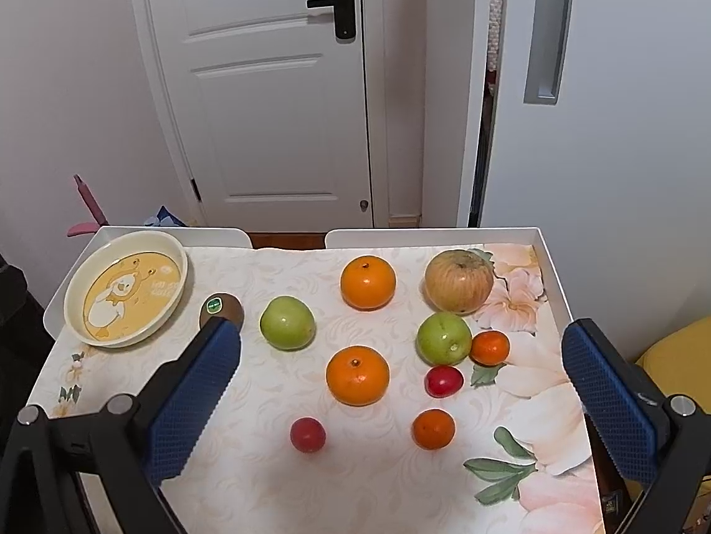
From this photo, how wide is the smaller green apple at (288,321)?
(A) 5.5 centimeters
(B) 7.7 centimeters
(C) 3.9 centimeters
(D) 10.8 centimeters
(A) 5.5 centimeters
